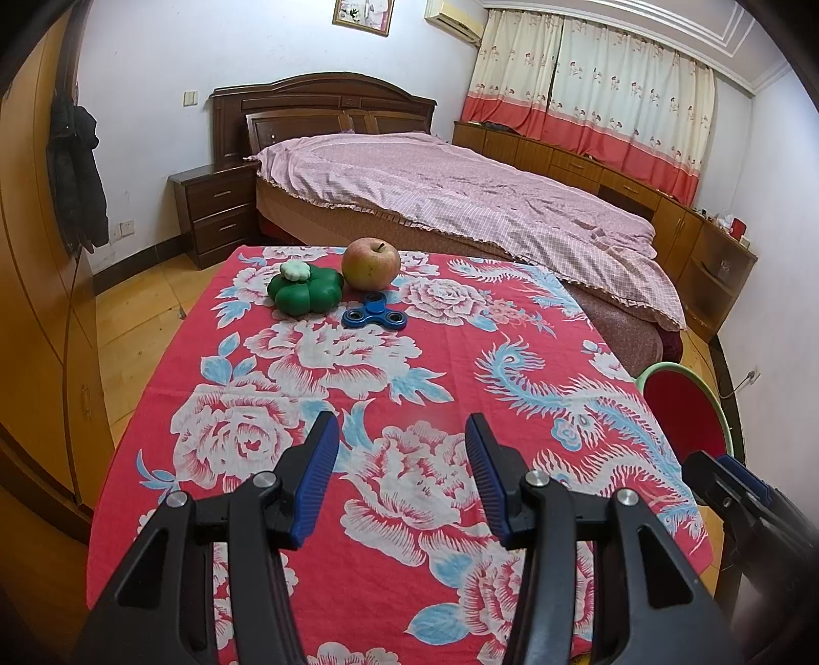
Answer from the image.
Query: How broad is the apple?
[A] 0.11 m
[B] 0.07 m
Result: [B]
